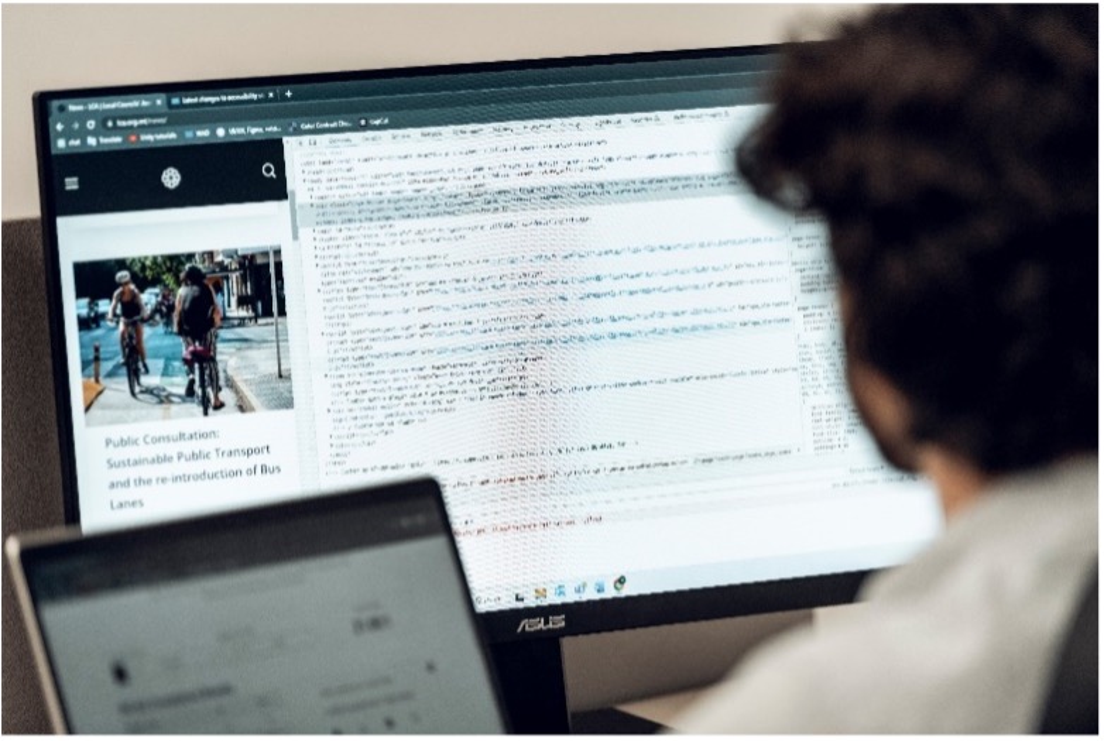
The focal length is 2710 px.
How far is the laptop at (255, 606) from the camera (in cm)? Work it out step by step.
Edge pixels: (34, 662), (472, 602)
Real size ≈ 22.1 cm
Apparent size = √((472 - 34)² + (662 - 602)²) = 442 px
Distance = focal length × real size / apparent size = 2710 × 22.1 / 442 = 135.5 cm
